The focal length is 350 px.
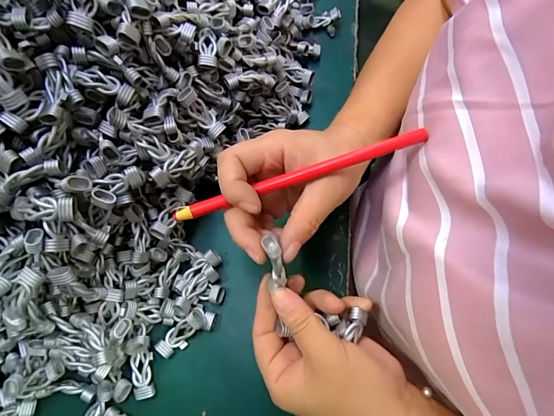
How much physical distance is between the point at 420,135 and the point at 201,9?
0.203 meters

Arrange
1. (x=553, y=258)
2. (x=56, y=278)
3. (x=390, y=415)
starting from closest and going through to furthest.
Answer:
(x=553, y=258)
(x=390, y=415)
(x=56, y=278)

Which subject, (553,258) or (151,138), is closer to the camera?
(553,258)

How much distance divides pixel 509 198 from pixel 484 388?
0.094m

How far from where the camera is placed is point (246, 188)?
21.2 centimetres

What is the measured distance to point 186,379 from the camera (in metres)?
0.279

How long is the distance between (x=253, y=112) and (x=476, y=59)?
197 mm

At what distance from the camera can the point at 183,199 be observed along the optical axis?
0.285 metres

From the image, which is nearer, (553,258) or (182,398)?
(553,258)

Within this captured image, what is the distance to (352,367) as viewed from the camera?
20.8 cm

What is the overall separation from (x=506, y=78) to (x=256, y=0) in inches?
9.18

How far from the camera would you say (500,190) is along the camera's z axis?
0.609 ft

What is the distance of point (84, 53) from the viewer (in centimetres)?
23.6

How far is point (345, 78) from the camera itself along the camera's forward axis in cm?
37.7

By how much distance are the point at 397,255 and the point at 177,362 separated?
0.629 feet

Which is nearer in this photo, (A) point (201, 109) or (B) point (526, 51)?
(B) point (526, 51)

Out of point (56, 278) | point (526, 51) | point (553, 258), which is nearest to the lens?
point (553, 258)

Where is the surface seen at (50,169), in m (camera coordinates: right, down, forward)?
(-0.143, -0.024, 0.221)

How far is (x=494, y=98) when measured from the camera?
193mm

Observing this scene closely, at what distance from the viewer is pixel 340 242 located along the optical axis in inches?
12.53

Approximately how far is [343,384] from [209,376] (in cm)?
12.4

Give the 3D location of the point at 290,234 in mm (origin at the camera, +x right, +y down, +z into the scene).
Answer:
(9, 17, 225)

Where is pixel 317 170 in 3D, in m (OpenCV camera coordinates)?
(0.026, -0.024, 0.223)
